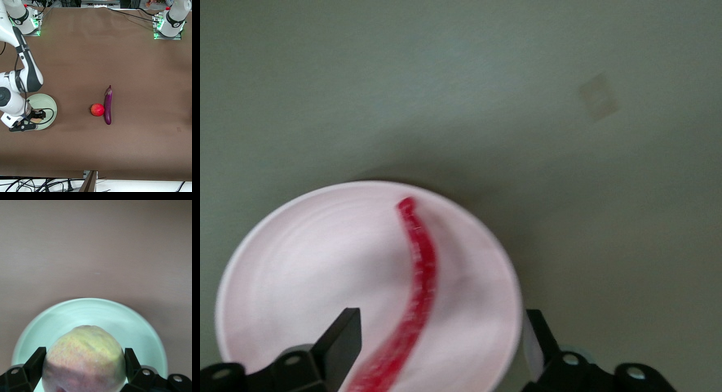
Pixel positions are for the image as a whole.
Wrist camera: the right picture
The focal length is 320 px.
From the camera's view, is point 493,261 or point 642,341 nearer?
point 493,261

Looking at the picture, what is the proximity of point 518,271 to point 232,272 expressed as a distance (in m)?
0.194

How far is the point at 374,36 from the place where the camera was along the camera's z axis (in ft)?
0.660

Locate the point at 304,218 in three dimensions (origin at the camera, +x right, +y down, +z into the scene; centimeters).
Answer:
(-10.5, 1.3, 20.8)

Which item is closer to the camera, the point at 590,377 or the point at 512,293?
the point at 590,377

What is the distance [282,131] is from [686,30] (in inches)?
11.19

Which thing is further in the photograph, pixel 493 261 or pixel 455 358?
pixel 455 358

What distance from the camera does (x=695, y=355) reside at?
27.2 cm

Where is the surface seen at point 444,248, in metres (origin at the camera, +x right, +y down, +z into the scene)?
(-0.014, 0.035, 0.226)

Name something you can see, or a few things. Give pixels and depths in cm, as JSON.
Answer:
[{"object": "plate", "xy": [297, 260], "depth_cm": 21.9}, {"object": "chili", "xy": [418, 277], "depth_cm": 22.9}]

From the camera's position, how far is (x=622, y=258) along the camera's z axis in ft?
0.813

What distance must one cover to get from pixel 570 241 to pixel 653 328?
0.110 meters

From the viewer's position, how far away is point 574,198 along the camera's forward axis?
9.24 inches

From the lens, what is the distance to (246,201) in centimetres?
21.3

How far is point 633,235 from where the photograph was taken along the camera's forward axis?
0.245 meters

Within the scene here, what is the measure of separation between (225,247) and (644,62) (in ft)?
1.052

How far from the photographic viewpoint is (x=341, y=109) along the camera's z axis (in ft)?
0.682

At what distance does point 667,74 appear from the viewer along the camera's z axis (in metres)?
0.223
